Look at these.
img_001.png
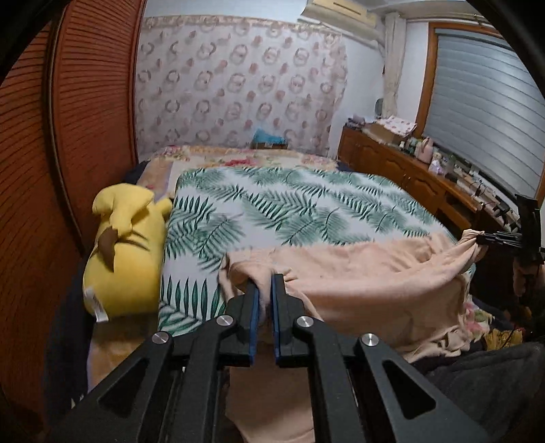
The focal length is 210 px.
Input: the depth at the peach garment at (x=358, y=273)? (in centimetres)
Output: The camera is 26.1 cm from the peach garment at (x=358, y=273).
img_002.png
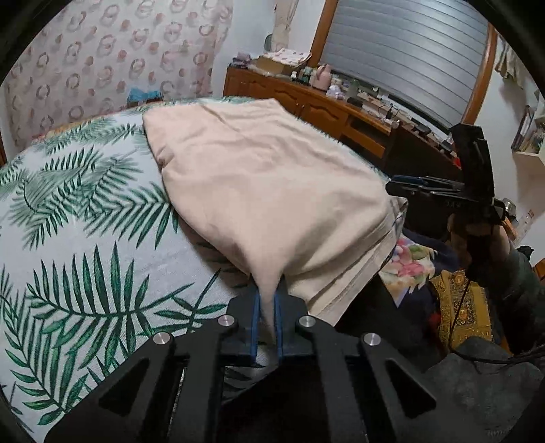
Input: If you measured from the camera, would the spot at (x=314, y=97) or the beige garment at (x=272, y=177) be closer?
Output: It's the beige garment at (x=272, y=177).
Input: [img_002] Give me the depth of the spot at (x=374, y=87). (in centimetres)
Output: Depth: 122.8 cm.
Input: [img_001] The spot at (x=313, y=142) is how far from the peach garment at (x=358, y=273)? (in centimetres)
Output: It's about 223.3 cm.
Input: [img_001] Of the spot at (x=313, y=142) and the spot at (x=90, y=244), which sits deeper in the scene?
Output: I think the spot at (x=313, y=142).
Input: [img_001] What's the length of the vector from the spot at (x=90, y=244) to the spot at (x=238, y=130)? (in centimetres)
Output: Best guess: 180.5 cm.
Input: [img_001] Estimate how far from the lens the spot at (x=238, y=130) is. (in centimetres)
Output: The depth is 199.7 cm.
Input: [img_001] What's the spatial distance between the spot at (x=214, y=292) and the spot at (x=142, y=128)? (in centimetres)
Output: roughly 225.3 cm
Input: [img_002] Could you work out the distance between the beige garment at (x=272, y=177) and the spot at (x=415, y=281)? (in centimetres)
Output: It comes to 55.5 cm.
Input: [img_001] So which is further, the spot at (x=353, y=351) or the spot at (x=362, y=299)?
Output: I think the spot at (x=362, y=299).
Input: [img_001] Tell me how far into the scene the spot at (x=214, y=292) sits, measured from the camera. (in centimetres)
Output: 23.2 cm, roughly.
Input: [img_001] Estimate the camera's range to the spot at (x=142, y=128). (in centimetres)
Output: Roughly 174.0 cm from the viewpoint.
